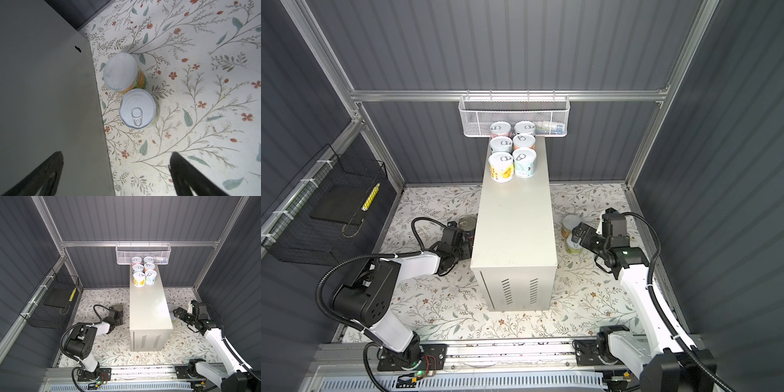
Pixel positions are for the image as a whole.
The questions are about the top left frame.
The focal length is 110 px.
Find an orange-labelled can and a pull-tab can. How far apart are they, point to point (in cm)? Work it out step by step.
Orange-labelled can: pixel (120, 70), depth ≈ 22.1 cm
Pull-tab can: pixel (138, 108), depth ≈ 21.4 cm
Gap across the image ≈ 7.8 cm
Depth gap = 22.1 - 21.4 = 0.7 cm
Straight-line distance = sqrt(gap across the image^2 + depth gap^2) = sqrt(7.8^2 + 0.7^2) = 7.8 cm
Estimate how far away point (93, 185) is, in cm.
21.9
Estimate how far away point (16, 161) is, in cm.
13.3
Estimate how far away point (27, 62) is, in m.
0.18
